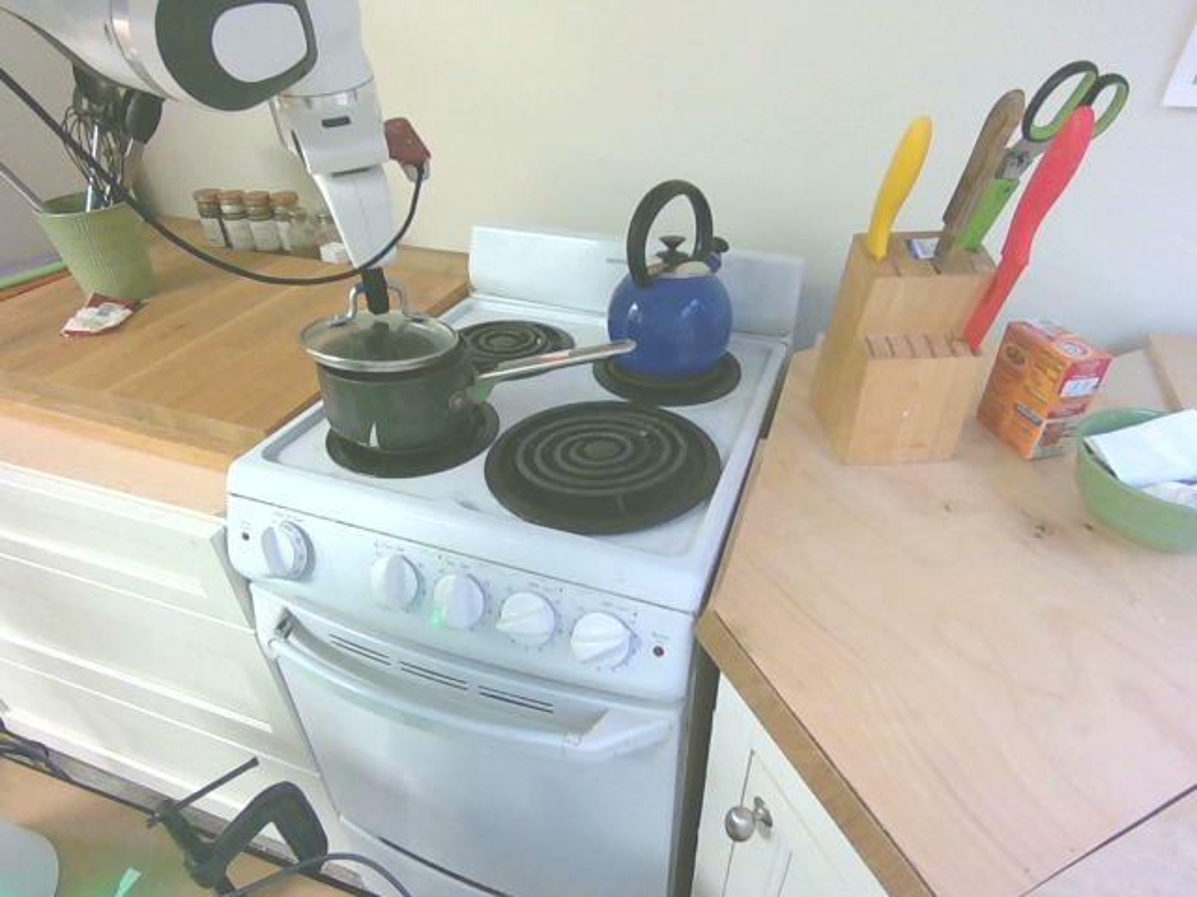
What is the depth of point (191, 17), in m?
0.45
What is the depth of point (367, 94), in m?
0.58
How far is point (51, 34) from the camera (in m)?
0.50
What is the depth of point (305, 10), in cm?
50.2
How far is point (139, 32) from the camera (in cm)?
45.7
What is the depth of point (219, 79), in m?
0.47
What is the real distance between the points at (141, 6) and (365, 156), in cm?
15.7
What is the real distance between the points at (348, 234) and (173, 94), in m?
0.14
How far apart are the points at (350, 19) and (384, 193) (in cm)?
12.5
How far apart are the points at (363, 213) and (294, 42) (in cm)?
12.2
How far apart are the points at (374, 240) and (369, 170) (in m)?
0.05
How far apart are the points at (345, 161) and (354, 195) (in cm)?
2.5
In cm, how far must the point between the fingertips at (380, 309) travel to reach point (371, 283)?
4.0
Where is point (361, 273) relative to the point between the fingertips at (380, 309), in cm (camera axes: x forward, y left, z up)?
-4.8, 0.3, 2.4
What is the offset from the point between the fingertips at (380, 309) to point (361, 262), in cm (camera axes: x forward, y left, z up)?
-14.2, -2.7, 1.1
